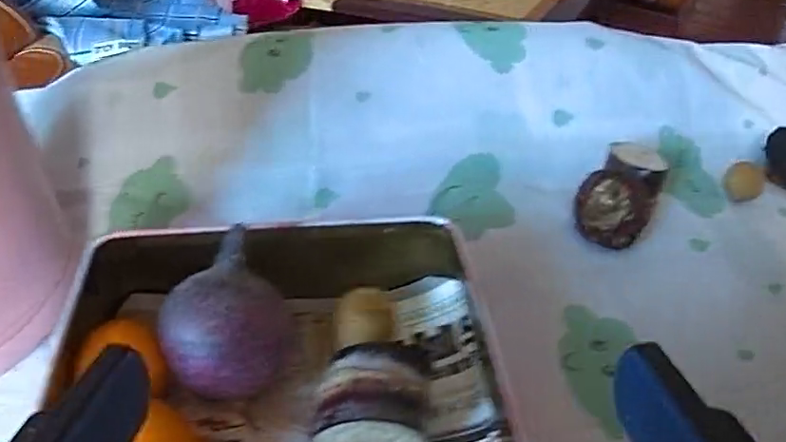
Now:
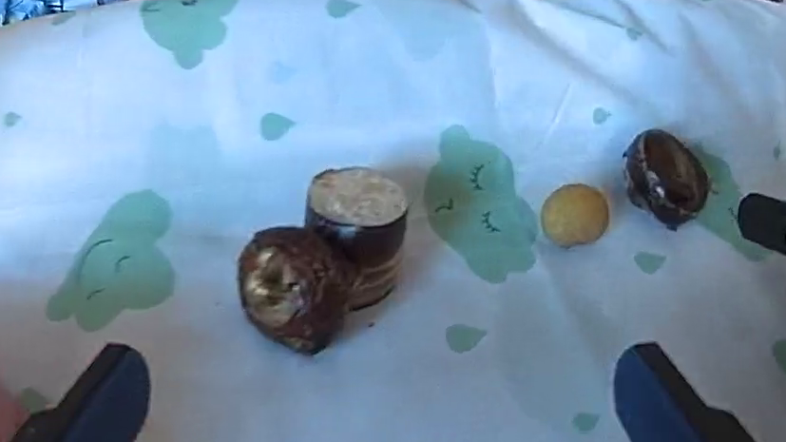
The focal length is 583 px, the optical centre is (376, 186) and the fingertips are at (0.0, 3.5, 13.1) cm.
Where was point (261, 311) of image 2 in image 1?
[600, 218]
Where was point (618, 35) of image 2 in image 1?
[752, 71]
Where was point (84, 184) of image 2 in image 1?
[432, 148]
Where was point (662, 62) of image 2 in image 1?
[783, 93]
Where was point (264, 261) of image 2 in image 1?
[606, 186]
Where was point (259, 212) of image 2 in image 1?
[556, 173]
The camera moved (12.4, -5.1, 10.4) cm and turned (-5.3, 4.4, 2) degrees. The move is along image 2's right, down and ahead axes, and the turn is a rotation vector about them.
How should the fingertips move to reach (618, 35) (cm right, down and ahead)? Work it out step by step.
In image 1: (752, 71)
Lens distortion: too large to triangulate
Depth by eye ≈ 25.3 cm
Right of the camera ≈ 11.5 cm
Down from the camera ≈ -7.1 cm
From the fingertips = (right, down, depth) - fingertips = (11.5, -7.1, 25.3) - (0.0, 3.5, 13.1) = (11.5, -10.6, 12.2) cm
Between the fingers? no
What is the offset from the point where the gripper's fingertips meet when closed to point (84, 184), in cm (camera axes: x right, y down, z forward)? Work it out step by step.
In image 1: (432, 148)
Lens distortion: too large to triangulate
Depth by eye ≈ 21.7 cm
Right of the camera ≈ -11.9 cm
Down from the camera ≈ -0.1 cm
From the fingertips = (right, down, depth) - fingertips = (-11.9, -0.1, 21.7) - (0.0, 3.5, 13.1) = (-11.9, -3.6, 8.6) cm
Between the fingers? no
